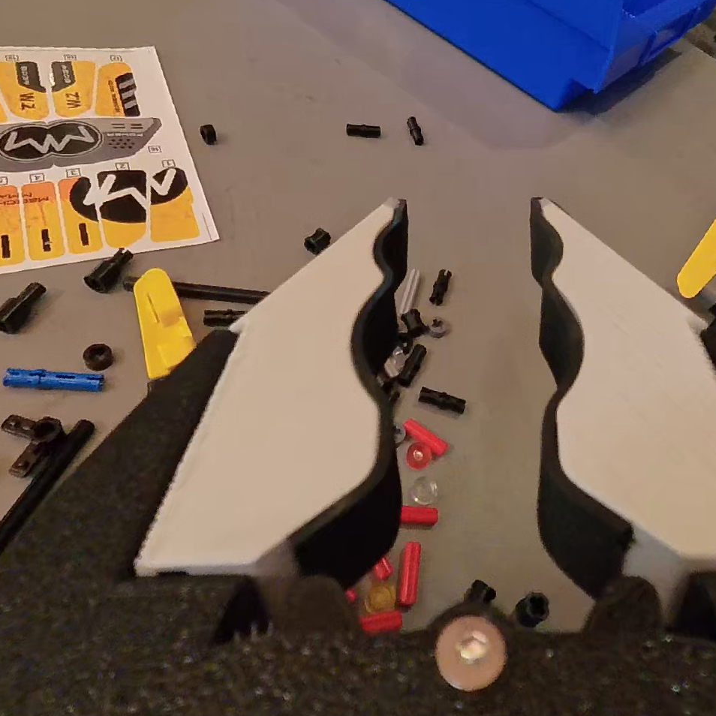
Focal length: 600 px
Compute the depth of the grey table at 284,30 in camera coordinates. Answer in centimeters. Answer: 32.4
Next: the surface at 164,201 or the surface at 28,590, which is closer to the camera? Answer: surface at 28,590
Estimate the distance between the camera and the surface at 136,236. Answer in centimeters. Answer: 23.2
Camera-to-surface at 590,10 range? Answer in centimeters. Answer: 26.3
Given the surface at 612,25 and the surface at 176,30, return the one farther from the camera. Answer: surface at 176,30
